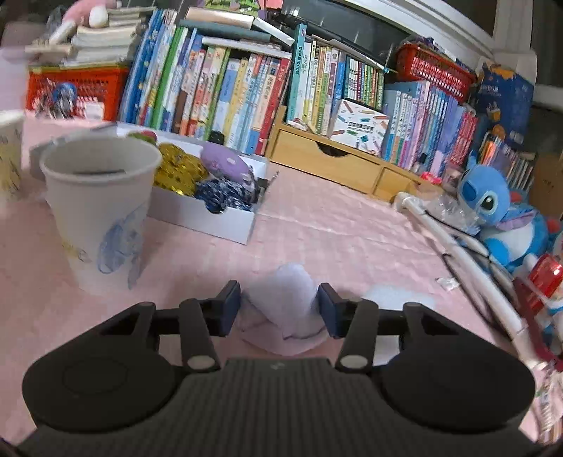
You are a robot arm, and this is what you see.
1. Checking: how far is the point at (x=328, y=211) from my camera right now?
~39.5 centimetres
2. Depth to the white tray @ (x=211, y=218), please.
~23.5 centimetres
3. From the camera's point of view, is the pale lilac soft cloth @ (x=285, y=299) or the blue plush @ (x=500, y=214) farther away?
The blue plush
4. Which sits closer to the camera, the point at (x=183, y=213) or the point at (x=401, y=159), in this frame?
The point at (x=183, y=213)
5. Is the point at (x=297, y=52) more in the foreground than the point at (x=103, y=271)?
Nope
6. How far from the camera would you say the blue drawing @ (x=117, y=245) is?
~12.9 centimetres
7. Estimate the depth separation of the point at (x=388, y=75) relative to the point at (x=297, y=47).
~9.0 centimetres
